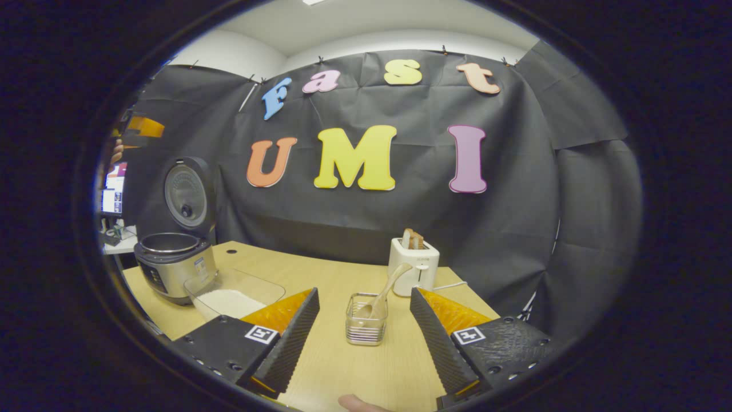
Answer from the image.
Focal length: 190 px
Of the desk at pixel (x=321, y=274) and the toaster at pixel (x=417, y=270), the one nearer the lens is the toaster.
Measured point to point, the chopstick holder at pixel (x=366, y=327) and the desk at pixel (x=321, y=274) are 39.6 cm apart.
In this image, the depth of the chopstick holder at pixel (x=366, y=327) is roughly 29.8 cm.
